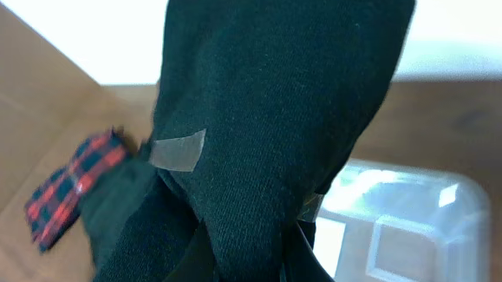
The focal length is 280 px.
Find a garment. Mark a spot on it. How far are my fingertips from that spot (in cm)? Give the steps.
Where the fingertips would meet: at (250, 229), depth ≈ 9.5 cm
Garment: at (50, 206), depth ≈ 66.4 cm
Forward = object depth - fingertip depth = 66.4 - 9.5 = 56.9 cm
Right of the fingertips ≈ -47.9 cm
Down from the fingertips ≈ 15.7 cm
Straight-line distance = sqrt(forward^2 + right^2 + down^2) = sqrt(56.9^2 + (-47.9)^2 + 15.7^2) = 76.0 cm
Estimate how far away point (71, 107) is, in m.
0.941
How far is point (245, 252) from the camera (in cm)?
6.8
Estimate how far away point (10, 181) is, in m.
0.838
